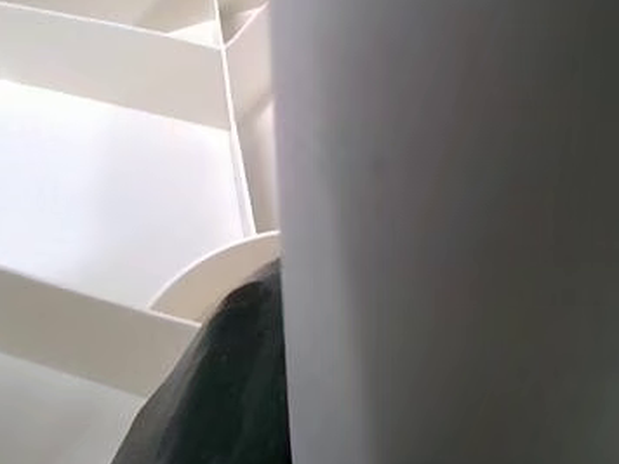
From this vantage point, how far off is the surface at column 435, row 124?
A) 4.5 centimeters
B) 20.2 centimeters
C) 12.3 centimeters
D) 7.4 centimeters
A) 4.5 centimeters

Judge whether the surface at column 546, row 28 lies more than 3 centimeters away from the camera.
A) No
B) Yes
B) Yes

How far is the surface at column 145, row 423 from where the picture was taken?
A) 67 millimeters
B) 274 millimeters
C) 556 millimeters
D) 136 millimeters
A) 67 millimeters

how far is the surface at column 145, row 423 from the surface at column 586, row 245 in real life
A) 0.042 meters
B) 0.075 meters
A) 0.042 meters

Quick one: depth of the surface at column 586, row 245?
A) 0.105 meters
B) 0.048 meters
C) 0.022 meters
B) 0.048 meters

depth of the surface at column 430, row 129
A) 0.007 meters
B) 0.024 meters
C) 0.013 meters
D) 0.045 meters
D) 0.045 meters

